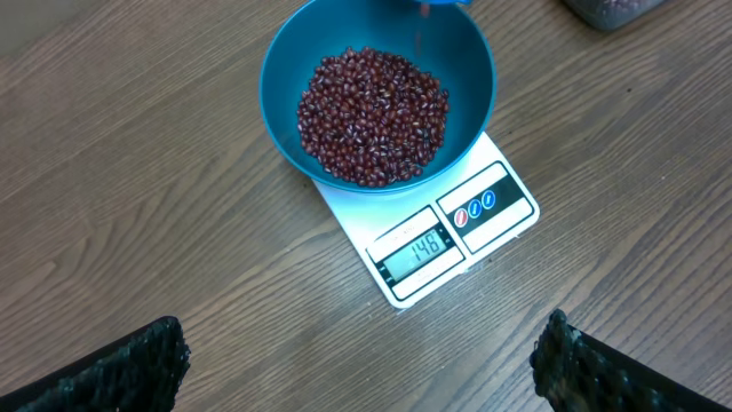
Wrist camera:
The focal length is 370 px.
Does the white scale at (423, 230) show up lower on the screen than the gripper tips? No.
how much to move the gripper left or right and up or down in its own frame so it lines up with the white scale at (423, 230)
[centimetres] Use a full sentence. To line the gripper up with the white scale at (423, 230) in its own frame, it should move 4.8cm to the right and 8.6cm down.
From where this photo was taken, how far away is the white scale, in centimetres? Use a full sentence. The camera sees the white scale at a depth of 31.9cm.
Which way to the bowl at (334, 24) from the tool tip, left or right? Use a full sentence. Relative to the gripper, the bowl is on the left.
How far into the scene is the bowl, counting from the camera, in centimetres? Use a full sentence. The picture puts the bowl at a depth of 30.2cm.
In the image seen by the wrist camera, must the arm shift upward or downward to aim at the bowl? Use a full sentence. In image space, the end effector points at the bowl after moving up.
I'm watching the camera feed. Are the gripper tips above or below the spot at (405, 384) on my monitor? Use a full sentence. The gripper tips appear above the spot at (405, 384) in the image.
